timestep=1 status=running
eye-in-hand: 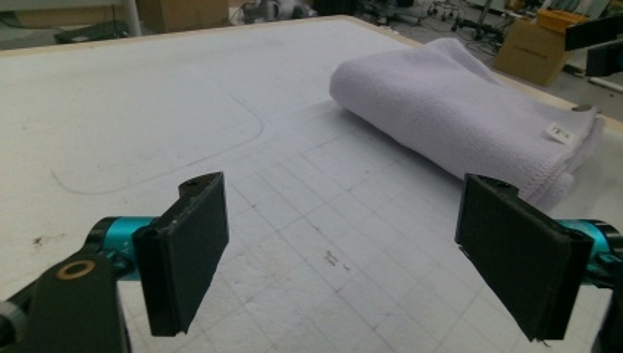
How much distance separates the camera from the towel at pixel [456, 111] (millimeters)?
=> 223
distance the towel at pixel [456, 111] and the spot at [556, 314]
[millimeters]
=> 182
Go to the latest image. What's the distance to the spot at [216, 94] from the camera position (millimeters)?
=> 293
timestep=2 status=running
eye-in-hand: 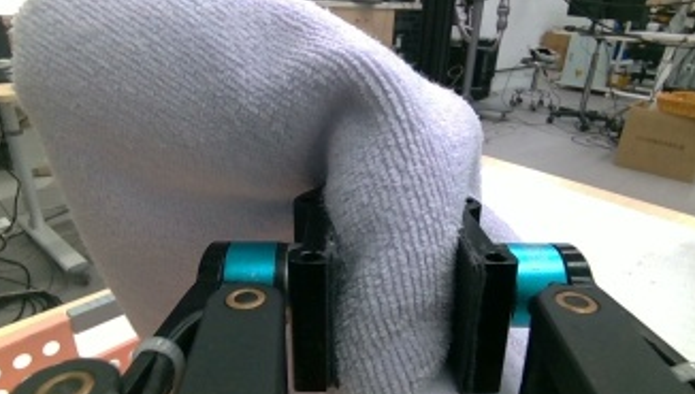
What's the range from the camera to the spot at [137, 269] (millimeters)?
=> 120
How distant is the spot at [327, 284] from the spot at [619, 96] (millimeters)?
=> 4763
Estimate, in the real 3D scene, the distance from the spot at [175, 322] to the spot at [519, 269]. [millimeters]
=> 57
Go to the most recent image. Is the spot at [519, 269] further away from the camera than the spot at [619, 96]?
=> No.
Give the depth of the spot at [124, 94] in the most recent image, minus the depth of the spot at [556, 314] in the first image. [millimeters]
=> 42
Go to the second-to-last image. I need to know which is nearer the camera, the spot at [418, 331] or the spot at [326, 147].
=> spot at [418, 331]
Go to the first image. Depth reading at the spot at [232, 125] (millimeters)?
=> 258
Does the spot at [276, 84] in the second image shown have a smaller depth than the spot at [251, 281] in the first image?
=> Yes.
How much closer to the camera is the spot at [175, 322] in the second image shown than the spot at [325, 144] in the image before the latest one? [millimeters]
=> 185
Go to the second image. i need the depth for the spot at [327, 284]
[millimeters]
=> 76
